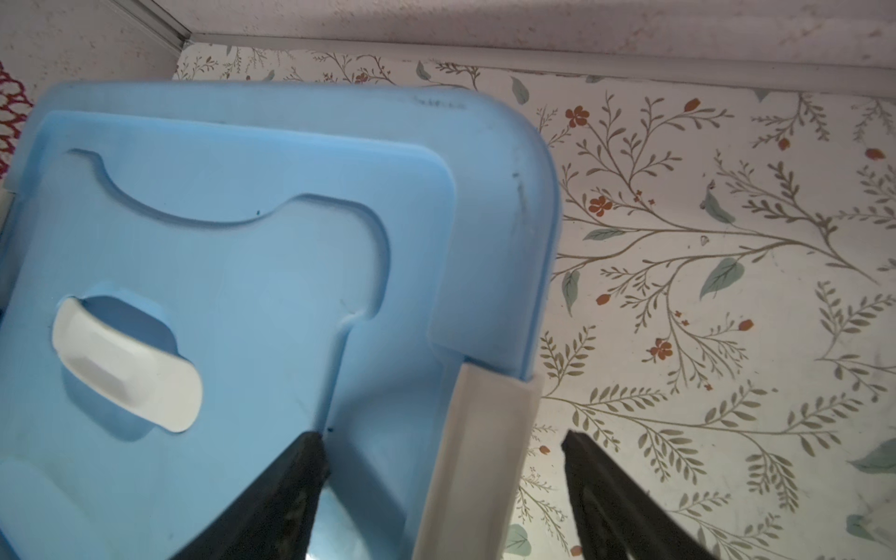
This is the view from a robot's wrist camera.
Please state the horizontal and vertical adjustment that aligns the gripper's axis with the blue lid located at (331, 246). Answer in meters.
Left: 0.036 meters, up: 0.048 meters.
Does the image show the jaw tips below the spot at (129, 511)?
No.
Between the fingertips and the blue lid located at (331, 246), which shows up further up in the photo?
The blue lid located at (331, 246).
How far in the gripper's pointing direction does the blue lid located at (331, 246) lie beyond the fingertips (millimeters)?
Approx. 34 millimeters.
